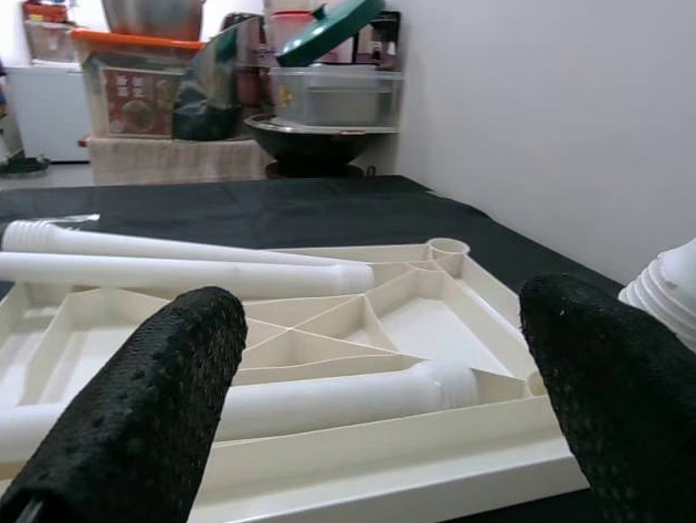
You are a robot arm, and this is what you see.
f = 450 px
how far away is the spot at x=432, y=476 from the camera in this shot
=> Its depth is about 9.4 inches.
Please determine how far apart the spot at x=179, y=73 and the spot at x=432, y=476 are.
=> Estimated: 42.5 inches.
Which is closest to the camera between the spot at x=426, y=497 and the spot at x=202, y=429?
=> The spot at x=202, y=429 sits closer.
Report the depth value at the spot at x=153, y=341.
=> The depth is 2.8 inches.
Camera distance of the spot at x=175, y=326?
=> Around 3.0 inches.
Please compute the straight-line distance between the spot at x=394, y=334 and the spot at x=202, y=429.
=> They're about 13.0 inches apart.
